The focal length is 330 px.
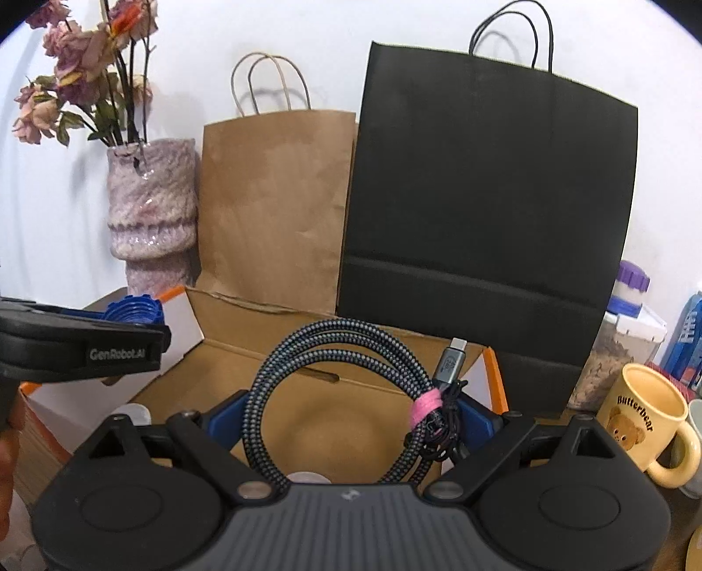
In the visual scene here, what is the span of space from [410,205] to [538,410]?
24.4 cm

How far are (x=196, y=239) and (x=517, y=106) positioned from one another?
40.6cm

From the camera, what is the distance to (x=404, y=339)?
29.1 centimetres

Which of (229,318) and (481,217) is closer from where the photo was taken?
(481,217)

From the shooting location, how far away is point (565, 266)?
0.236 metres

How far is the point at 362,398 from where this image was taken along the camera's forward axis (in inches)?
12.06

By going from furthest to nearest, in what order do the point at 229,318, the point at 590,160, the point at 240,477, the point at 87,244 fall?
1. the point at 87,244
2. the point at 229,318
3. the point at 590,160
4. the point at 240,477

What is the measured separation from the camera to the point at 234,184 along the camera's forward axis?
338 millimetres

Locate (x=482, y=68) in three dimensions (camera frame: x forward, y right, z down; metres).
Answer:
(0.194, 0.107, -0.204)

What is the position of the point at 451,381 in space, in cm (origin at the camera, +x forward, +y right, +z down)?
(13.9, 4.4, 2.8)

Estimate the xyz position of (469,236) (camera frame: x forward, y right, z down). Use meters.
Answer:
(0.252, 0.097, -0.067)

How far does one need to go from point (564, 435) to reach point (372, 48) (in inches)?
11.73

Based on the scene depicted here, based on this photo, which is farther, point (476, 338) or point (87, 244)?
point (87, 244)

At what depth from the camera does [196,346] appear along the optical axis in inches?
13.71

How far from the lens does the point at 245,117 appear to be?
1.016 feet

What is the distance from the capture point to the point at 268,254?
13.49 inches

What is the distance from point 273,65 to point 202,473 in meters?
0.442

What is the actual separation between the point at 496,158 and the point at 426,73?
0.092 m

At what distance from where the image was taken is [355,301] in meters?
0.298

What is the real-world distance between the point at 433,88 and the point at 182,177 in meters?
0.303

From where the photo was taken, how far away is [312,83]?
1.047 ft

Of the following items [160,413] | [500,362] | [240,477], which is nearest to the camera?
[240,477]
